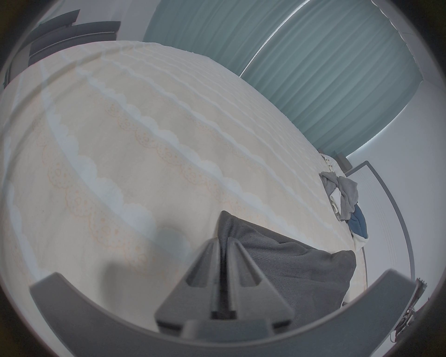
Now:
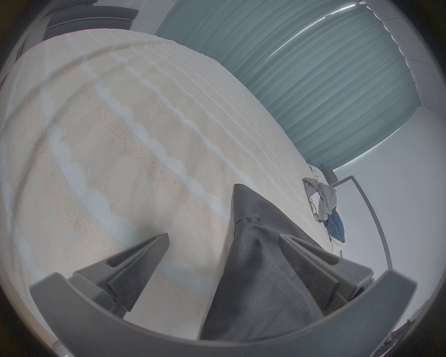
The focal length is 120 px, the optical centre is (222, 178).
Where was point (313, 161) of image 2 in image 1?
[324, 149]
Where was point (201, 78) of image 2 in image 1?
[189, 74]
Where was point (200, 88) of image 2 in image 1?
[186, 85]
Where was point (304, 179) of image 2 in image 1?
[321, 174]
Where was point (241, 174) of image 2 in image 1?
[250, 198]
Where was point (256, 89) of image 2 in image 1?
[255, 80]
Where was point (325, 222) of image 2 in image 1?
[347, 220]
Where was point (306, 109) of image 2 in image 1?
[310, 95]
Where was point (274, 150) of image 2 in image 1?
[286, 147]
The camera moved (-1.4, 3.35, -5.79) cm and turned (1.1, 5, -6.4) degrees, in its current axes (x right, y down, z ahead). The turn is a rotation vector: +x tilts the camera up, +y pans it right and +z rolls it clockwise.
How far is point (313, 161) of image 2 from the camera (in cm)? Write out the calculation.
In image 1: (324, 149)
Lens distortion: too large to triangulate
Depth ≈ 143.5 cm
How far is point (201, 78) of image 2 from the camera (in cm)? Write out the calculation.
In image 1: (189, 74)
Lens distortion: too large to triangulate
Depth ≈ 30.2 cm
